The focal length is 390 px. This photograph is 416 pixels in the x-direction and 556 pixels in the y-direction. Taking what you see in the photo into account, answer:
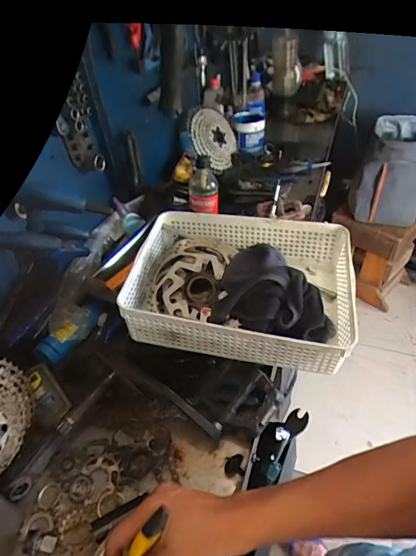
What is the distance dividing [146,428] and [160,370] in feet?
0.34

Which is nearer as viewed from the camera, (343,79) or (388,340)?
(343,79)

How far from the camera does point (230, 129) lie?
111.2 cm

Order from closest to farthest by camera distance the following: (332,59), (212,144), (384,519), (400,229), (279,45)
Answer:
1. (384,519)
2. (212,144)
3. (279,45)
4. (332,59)
5. (400,229)

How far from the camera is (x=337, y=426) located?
4.480 ft

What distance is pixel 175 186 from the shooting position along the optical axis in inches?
35.26

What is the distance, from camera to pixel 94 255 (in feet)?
2.53

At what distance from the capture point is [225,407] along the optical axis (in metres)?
0.58

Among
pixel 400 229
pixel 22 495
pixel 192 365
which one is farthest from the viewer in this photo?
pixel 400 229

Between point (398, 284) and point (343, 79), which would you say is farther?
point (398, 284)

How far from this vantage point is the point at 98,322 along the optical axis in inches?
28.84

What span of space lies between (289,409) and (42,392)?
962mm

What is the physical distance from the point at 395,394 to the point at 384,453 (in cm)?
125.0

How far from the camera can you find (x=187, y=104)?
3.495ft

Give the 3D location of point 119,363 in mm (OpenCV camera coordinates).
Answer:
(-131, 126, 570)

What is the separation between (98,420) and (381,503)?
423mm

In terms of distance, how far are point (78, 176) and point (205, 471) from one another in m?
0.55

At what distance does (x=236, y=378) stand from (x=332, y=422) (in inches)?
35.50

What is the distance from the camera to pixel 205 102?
1.21m

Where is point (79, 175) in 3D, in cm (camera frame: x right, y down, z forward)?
(-24.3, -19.4, 72.9)

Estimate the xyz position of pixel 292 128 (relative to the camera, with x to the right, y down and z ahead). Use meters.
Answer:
(0.302, -0.536, 1.388)

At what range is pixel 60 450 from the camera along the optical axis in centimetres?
58.0

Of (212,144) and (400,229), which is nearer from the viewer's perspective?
(212,144)
